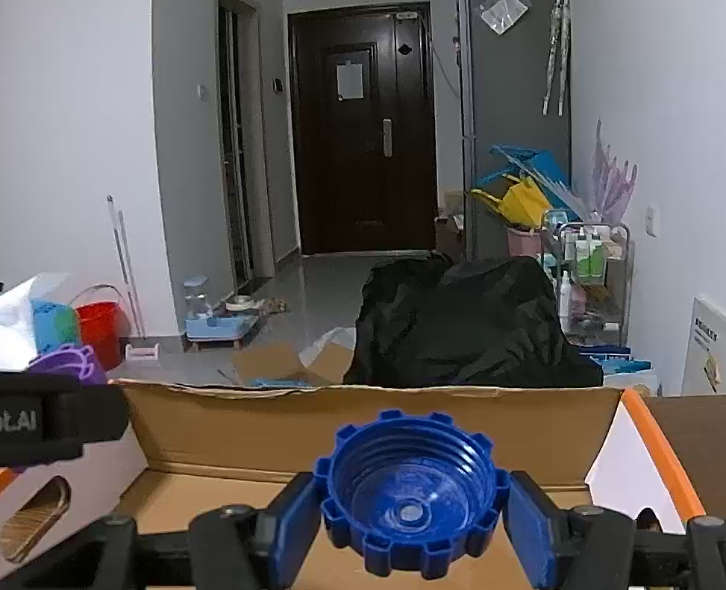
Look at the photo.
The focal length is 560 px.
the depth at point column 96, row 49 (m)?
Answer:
The camera is 2.37 metres from point column 96, row 49.
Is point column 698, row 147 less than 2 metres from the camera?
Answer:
yes
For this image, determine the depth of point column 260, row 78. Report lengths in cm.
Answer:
Close to 387 centimetres.
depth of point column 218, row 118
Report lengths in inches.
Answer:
Maybe 129 inches.
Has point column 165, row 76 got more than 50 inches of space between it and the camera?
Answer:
yes
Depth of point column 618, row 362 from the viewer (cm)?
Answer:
About 155 centimetres from the camera.
